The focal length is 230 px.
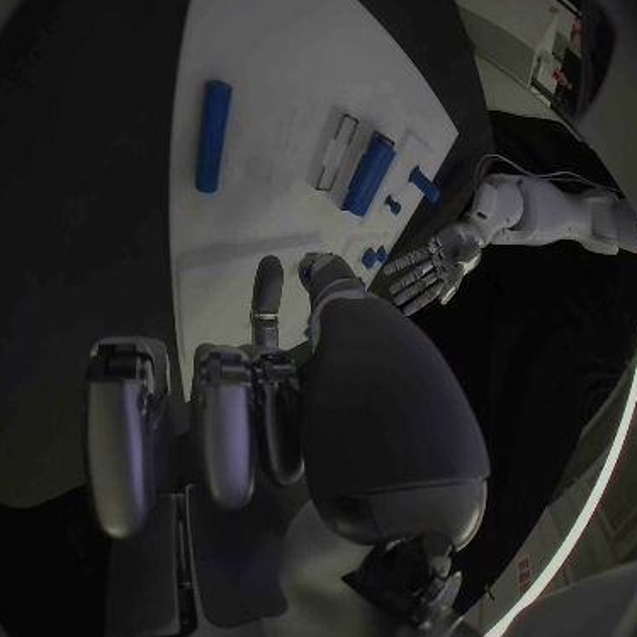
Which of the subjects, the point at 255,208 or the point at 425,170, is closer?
the point at 255,208

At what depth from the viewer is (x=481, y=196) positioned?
34.1 cm

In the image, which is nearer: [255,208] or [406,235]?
[255,208]

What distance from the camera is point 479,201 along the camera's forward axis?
344 millimetres

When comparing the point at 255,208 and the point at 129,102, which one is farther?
the point at 255,208

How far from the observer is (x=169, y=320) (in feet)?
0.625

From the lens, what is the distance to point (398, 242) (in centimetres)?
42.9

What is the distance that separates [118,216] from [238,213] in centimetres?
8.7

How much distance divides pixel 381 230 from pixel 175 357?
31.4 centimetres

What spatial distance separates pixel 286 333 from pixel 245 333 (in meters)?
0.112

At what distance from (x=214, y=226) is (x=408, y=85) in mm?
214

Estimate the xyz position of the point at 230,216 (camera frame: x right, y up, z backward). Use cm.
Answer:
(-6.6, 6.2, -16.0)

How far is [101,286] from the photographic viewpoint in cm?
11.8

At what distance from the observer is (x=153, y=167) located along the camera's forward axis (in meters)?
0.102

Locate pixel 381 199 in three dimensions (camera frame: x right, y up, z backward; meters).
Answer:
(0.081, 0.120, -0.273)

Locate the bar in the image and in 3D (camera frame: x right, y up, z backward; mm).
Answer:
(213, 138), at (-53, 75, -98)

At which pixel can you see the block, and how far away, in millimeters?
(371,170), 183 millimeters

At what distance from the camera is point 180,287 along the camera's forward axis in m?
0.164

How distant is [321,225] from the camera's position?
242mm
